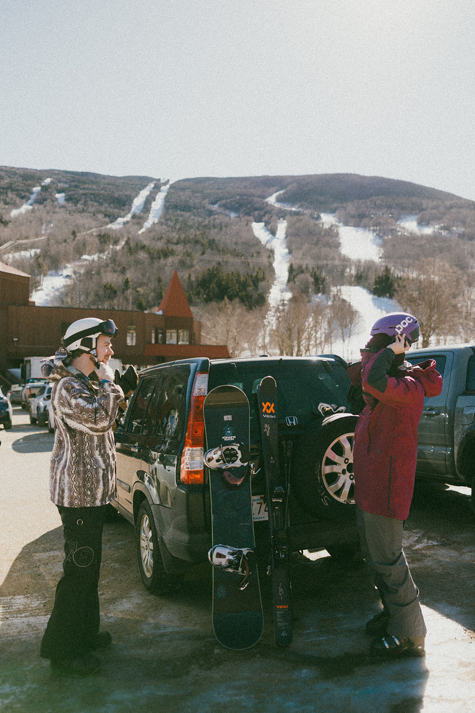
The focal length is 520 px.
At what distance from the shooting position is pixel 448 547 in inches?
215

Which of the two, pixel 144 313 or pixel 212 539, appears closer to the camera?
pixel 212 539

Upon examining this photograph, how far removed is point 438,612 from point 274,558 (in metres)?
1.38

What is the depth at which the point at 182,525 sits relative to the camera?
3730mm

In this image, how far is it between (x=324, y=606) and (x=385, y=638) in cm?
85

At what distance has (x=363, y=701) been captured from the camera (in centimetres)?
279

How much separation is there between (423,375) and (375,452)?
1.96ft

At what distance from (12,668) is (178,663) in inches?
41.2

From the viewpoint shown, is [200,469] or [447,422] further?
[447,422]

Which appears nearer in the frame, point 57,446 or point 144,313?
point 57,446

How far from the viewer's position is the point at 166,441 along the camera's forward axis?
4.15 m

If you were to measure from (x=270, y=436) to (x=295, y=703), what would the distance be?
162 cm

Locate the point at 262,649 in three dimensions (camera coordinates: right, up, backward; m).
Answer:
(0.17, -1.94, -3.46)

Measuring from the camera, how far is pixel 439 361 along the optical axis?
691 centimetres

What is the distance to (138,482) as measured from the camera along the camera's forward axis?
15.2 ft

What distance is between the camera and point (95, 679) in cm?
315

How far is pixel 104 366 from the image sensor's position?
3.54 meters

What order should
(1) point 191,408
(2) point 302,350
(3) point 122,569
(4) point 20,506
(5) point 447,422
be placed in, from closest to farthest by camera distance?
(1) point 191,408, (3) point 122,569, (5) point 447,422, (4) point 20,506, (2) point 302,350

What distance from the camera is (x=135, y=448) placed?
16.1ft

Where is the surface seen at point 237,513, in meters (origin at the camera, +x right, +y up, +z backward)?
(0.00, -1.11, -3.71)

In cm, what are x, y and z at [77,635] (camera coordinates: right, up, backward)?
(-100, -174, -324)

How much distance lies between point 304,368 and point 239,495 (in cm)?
133

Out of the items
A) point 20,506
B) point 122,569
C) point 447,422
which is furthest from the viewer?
point 20,506
